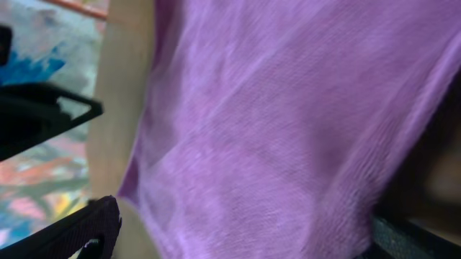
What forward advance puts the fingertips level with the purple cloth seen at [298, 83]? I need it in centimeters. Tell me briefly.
4.8 cm along the approach axis.

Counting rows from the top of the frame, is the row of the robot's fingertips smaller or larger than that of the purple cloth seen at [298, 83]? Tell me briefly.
The row number is larger for the robot's fingertips.

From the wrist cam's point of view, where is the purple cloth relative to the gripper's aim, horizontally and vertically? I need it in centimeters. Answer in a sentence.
3.6 cm right and 4.2 cm up should do it.

